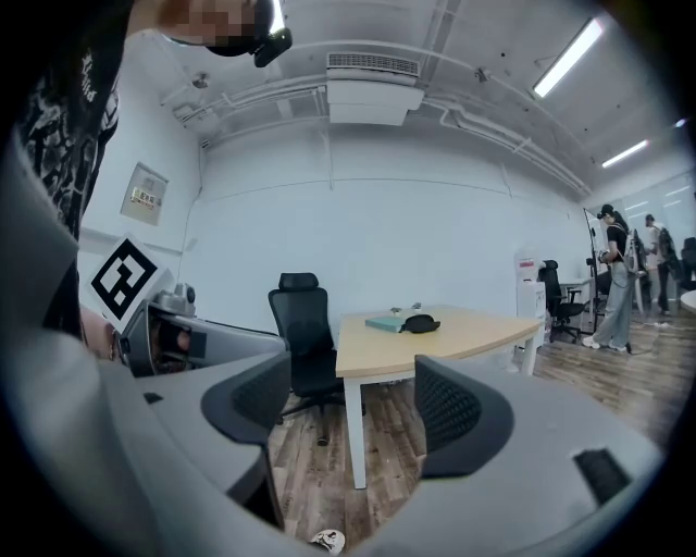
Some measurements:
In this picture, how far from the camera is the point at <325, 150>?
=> Approximately 1671 mm
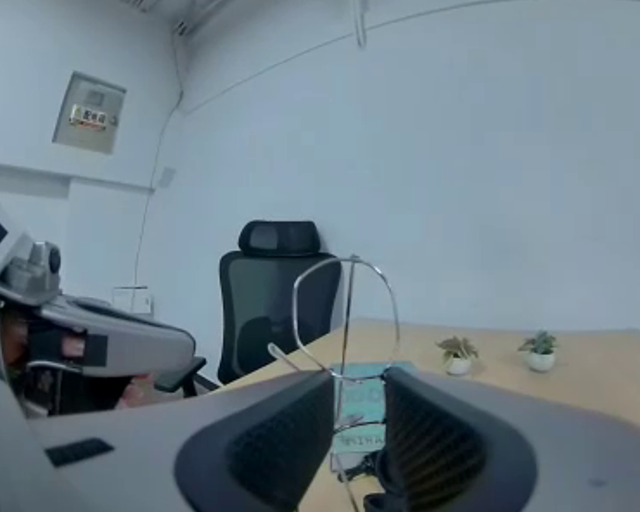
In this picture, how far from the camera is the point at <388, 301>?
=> Approximately 1015 mm
